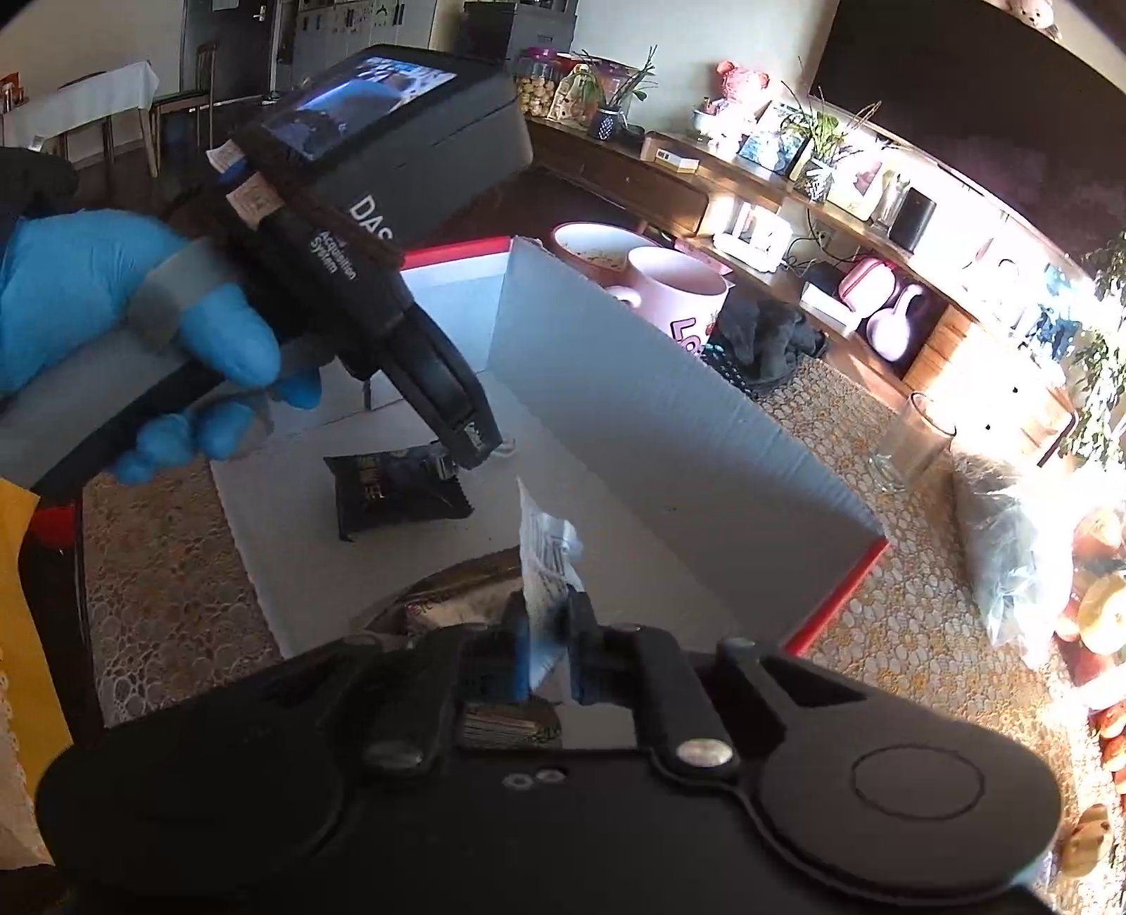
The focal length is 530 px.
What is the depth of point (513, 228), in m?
1.820
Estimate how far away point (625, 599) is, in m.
0.277
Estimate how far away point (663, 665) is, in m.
0.080
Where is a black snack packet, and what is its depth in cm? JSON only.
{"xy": [388, 487], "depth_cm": 25.9}
